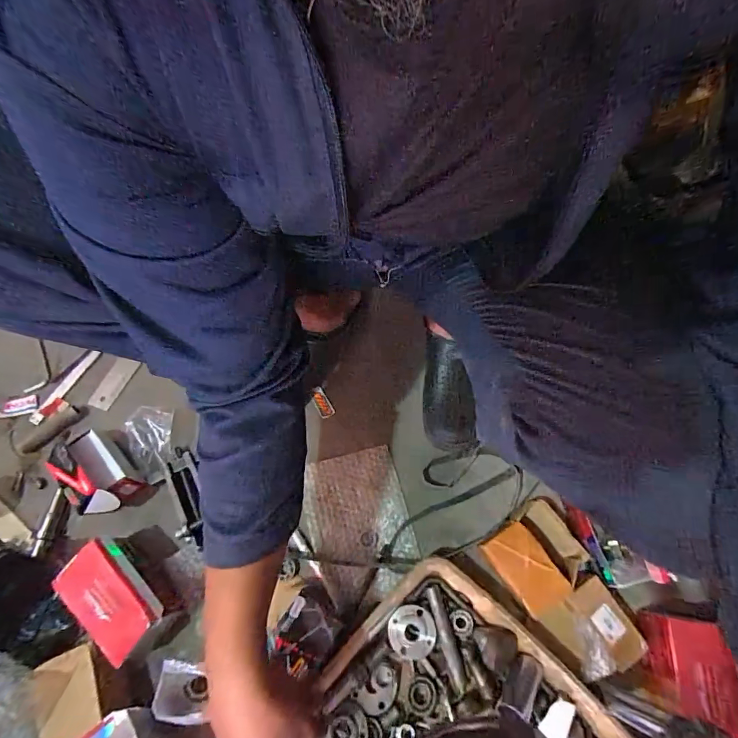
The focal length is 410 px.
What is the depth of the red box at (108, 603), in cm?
45.9
